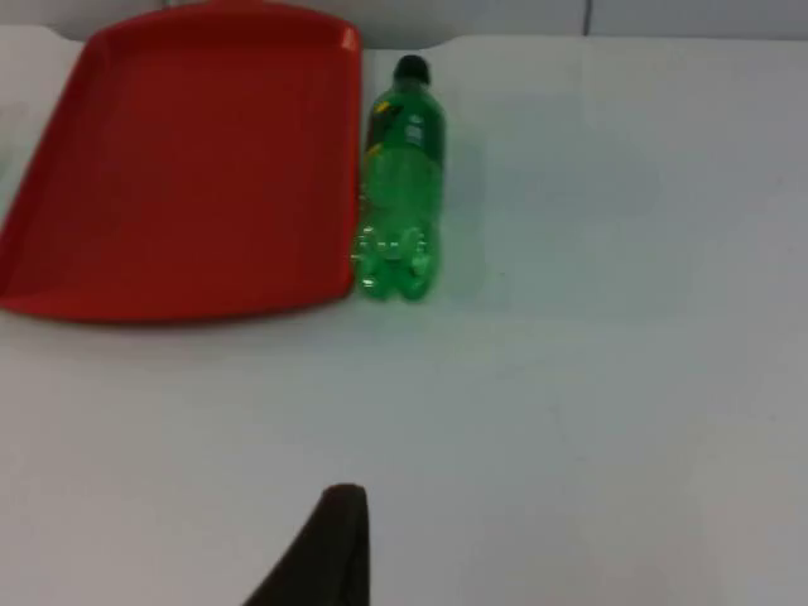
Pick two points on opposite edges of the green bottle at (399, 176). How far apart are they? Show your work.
Real size: about 5.5 cm
Endpoints: (362, 175), (442, 179)
Size in pixels = sqrt((442 - 362)^2 + (179 - 175)^2) = 80 px
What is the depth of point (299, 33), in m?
0.717
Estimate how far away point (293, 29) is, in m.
0.716
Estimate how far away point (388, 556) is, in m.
0.402
